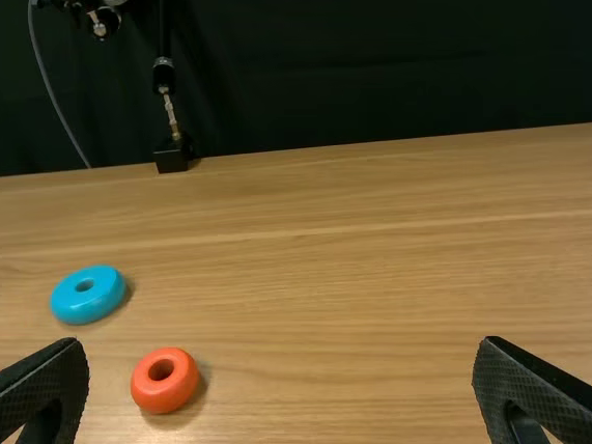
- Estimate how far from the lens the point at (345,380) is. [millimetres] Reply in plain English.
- Along the camera's viewing axis, the point at (345,380) is 268 millimetres out.
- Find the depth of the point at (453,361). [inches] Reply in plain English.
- Along the camera's viewing axis, the point at (453,361) is 10.7 inches out.
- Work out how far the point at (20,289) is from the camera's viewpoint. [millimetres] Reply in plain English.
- The estimated depth of the point at (20,289) from the camera is 387 millimetres.
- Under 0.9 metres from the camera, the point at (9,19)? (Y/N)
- Y
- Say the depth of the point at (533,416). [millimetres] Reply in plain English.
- The z-distance from the camera to the point at (533,416) is 76 millimetres.
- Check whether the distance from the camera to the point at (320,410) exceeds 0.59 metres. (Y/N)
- N
